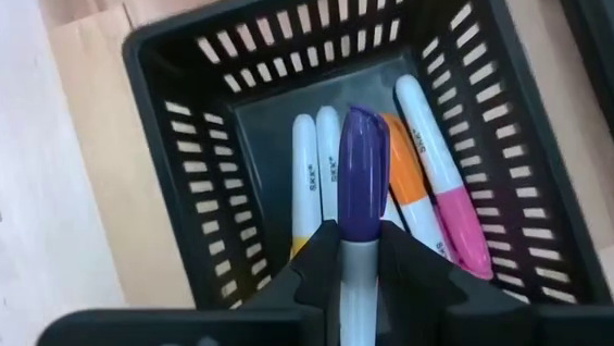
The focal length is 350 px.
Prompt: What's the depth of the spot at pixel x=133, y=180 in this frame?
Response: 16.2 cm

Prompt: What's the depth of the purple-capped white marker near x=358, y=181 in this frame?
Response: 9.3 cm

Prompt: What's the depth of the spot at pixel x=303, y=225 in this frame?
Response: 14.1 cm

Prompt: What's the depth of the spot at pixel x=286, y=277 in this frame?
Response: 7.0 cm

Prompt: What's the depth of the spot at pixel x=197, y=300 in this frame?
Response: 10.4 cm

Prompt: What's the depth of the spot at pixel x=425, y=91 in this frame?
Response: 14.7 cm

